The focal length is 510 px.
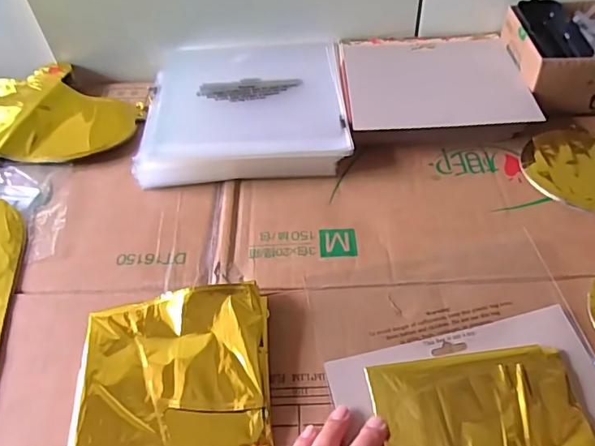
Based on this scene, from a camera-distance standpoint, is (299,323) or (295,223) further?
(295,223)

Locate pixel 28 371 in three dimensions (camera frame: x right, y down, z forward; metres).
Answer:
(-0.214, 0.119, 0.404)

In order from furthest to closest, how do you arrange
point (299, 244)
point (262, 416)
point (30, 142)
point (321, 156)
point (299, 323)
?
1. point (30, 142)
2. point (321, 156)
3. point (299, 244)
4. point (299, 323)
5. point (262, 416)

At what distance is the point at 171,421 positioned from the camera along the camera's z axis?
0.36 metres

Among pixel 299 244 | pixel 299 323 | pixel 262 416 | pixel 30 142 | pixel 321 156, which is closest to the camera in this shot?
pixel 262 416

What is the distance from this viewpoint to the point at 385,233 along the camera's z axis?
478 mm

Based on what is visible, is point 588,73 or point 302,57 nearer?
point 588,73

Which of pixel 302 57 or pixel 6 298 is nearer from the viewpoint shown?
pixel 6 298

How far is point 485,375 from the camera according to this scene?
0.37 meters

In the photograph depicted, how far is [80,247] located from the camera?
0.49 m

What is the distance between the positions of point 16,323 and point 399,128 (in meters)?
0.42

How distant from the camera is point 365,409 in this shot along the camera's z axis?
368 millimetres

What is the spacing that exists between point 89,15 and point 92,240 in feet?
1.07

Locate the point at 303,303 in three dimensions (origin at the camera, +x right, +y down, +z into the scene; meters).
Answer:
(0.005, 0.068, 0.427)

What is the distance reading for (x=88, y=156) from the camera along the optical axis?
0.57 m

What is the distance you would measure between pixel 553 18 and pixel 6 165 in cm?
66.1

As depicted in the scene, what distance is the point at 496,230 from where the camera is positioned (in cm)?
46.3

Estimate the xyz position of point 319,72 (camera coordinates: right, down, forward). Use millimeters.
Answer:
(27, -182, 613)

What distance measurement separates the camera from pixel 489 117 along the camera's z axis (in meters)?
0.55

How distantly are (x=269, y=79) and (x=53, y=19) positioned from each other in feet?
0.93

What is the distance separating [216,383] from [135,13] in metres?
0.52

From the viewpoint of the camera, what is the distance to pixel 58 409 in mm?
375

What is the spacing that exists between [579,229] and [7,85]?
2.320 feet
